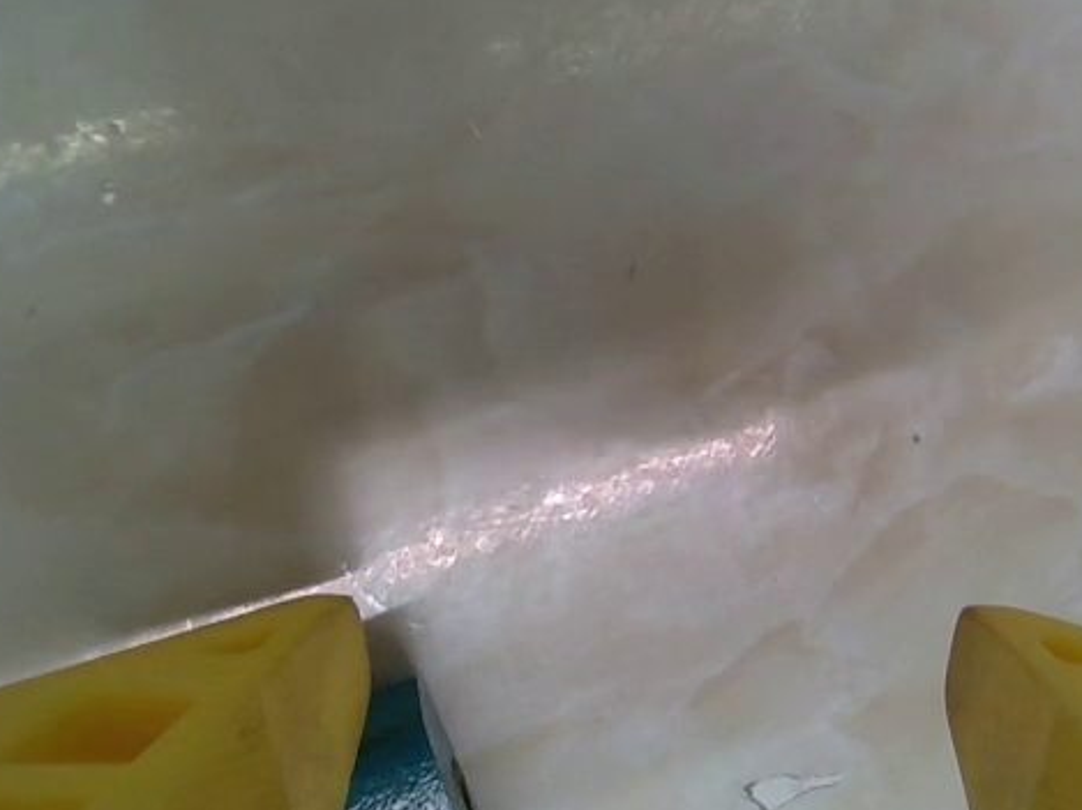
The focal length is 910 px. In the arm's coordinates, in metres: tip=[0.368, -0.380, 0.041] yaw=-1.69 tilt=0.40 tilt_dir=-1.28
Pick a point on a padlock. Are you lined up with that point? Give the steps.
Padlock: at (402, 795)
Spot straight below the gripper: (597, 545)
Gap right in the picture: about -0.027 m
Gap up in the picture: about -0.018 m
Picture right, in the arm's axes = (cos(yaw), sin(yaw)) = (cos(-1.69), sin(-1.69)) = (-0.119, -0.993)
Picture up, in the arm's axes = (-sin(yaw), cos(yaw)) = (0.993, -0.119)
Move = gap right * picture right + gap up * picture up = -0.027 * (-0.119, -0.993) + (-0.018) * (0.993, -0.119) = (-0.015, 0.029) m
New position = tip + move = (0.368, -0.380) + (-0.015, 0.029) = (0.353, -0.351) m
Distance to move = sqrt((-0.015)^2 + 0.029^2) = 0.033 m
Lined up (within 0.02 m)? 0.033 >= 0.02, so no
